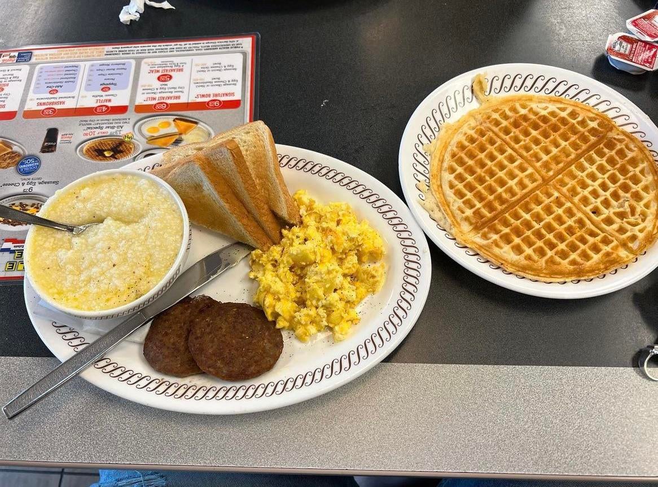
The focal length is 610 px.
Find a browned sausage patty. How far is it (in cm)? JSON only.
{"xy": [234, 341], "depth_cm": 43.8}
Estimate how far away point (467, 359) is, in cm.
48.2
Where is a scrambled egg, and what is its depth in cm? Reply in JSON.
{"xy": [319, 270], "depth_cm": 44.6}
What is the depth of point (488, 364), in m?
0.48
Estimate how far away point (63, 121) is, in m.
0.62
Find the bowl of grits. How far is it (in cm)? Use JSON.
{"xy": [108, 245], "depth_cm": 44.0}
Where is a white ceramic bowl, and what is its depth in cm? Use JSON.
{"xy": [155, 289], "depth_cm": 43.4}
